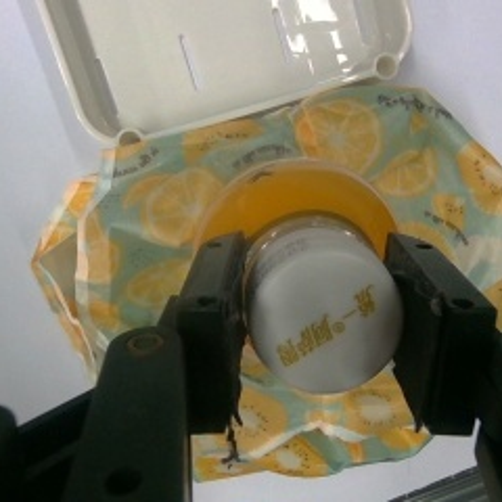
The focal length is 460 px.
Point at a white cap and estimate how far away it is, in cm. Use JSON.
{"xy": [323, 304], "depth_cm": 8.9}
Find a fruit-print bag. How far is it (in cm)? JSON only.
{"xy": [379, 130], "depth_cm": 25.3}
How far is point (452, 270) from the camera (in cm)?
9.1
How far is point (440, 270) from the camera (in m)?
0.091
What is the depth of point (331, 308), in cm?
8.9
